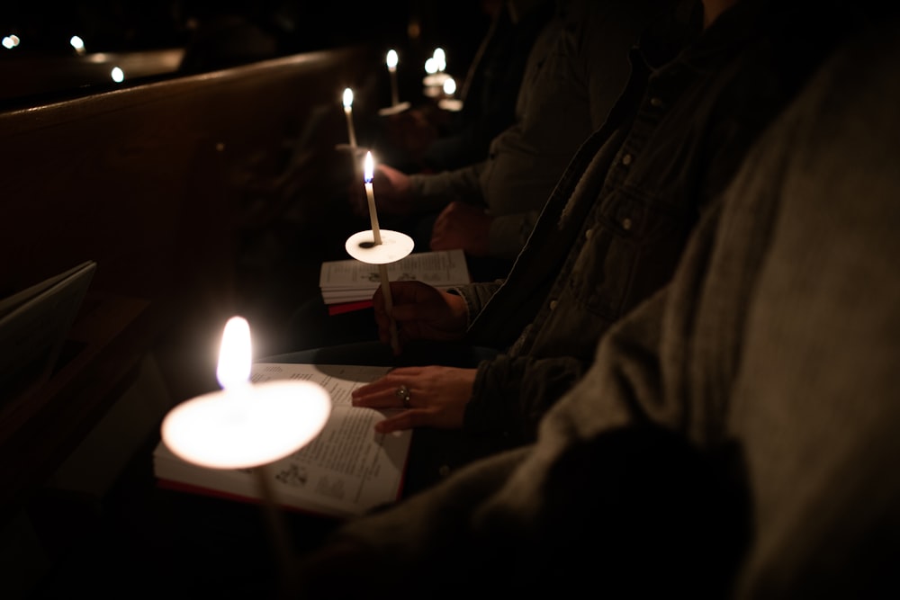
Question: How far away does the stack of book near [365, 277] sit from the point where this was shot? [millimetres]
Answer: Around 800 mm.

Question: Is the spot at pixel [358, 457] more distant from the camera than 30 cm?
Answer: Yep.

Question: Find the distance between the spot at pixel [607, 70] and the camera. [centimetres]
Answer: Around 79.8 cm.

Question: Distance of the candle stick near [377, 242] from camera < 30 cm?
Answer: Nope.

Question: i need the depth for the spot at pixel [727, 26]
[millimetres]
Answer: Around 485 mm.

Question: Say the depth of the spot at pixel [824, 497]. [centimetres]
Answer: Around 29.5 cm.

